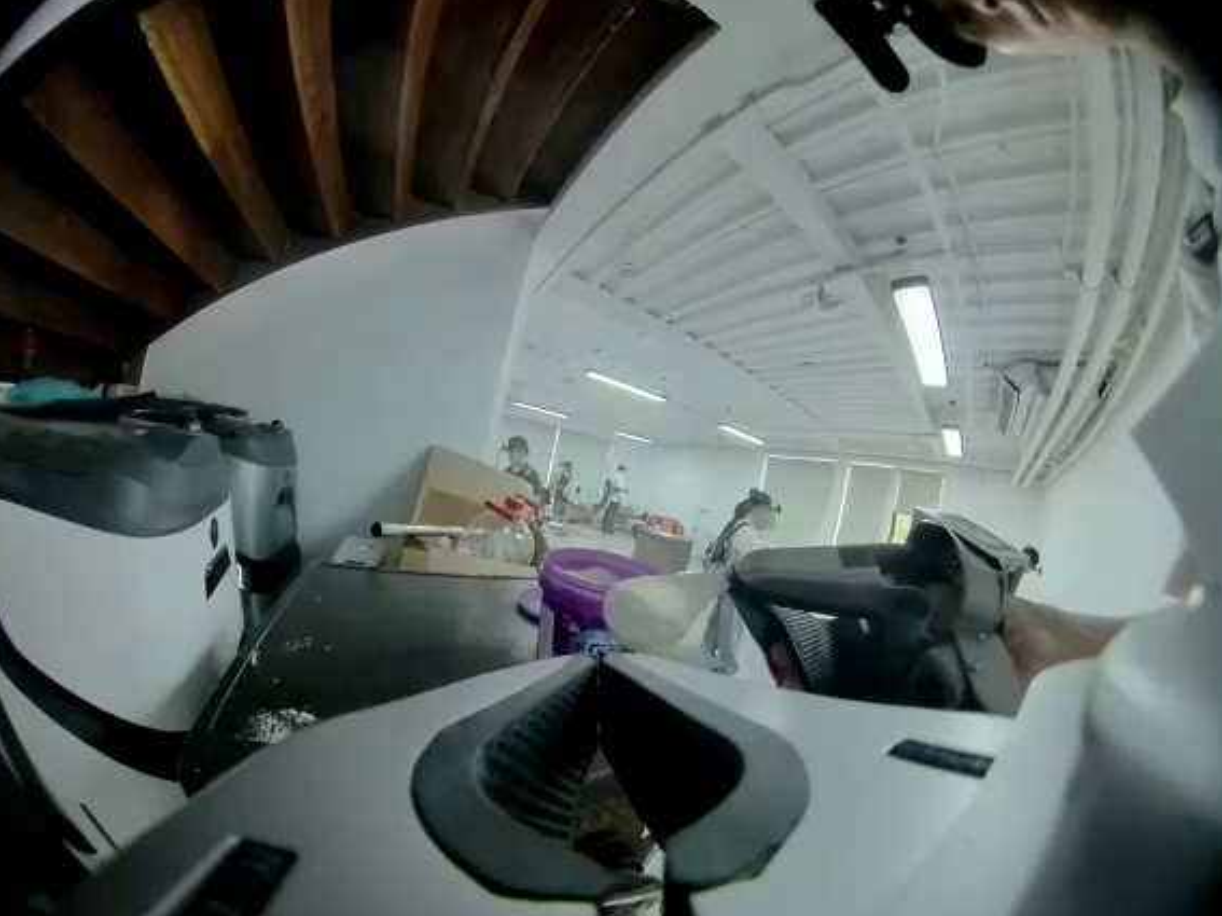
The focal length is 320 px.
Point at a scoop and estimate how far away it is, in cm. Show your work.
Location: (647, 613)
Opposite edges: (606, 619), (707, 606)
Size in pixels = √((707 - 606)² + (619 - 606)²) = 102 px
Actual size ≈ 5.6 cm
Distance from the camera = focal length × actual size / size in pixels = 320 × 5.6 / 102 = 17.6 cm
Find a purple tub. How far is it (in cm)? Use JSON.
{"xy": [565, 621], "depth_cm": 35.7}
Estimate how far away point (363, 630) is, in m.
0.387
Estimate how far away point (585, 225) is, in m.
1.363
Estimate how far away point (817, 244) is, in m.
1.108
